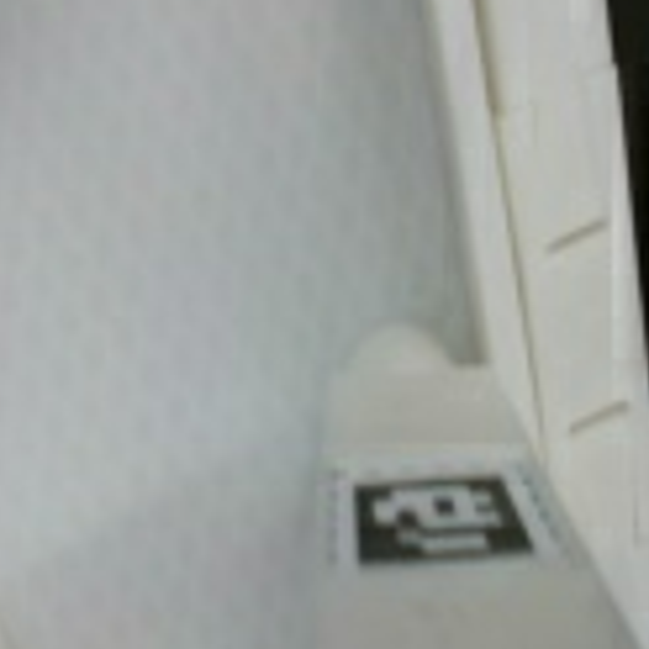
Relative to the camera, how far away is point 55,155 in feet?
0.583

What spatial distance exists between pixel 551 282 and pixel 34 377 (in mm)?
108

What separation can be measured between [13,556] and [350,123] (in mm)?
89

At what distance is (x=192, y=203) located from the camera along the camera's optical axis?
0.585 ft

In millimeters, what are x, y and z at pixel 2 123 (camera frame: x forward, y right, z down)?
(177, -65, -23)

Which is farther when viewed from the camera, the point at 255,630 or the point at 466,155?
the point at 255,630

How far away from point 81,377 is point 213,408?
0.027 m

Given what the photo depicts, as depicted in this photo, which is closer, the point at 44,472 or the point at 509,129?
the point at 509,129

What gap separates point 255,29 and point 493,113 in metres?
0.052

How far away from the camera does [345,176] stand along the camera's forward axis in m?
0.177

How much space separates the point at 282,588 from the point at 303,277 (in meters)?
0.040

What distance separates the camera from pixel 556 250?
5.93 inches

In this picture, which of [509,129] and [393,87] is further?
[393,87]

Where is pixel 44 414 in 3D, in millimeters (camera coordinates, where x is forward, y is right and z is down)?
(183, -59, 11)

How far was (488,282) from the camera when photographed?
0.499 feet

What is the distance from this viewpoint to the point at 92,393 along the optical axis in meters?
0.183

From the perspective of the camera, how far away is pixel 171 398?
7.19 inches

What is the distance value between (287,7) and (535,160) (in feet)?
0.183

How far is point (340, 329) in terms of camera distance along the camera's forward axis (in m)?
0.181

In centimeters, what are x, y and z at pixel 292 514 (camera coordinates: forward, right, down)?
(18.5, -0.7, 2.4)

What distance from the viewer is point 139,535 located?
0.610 feet
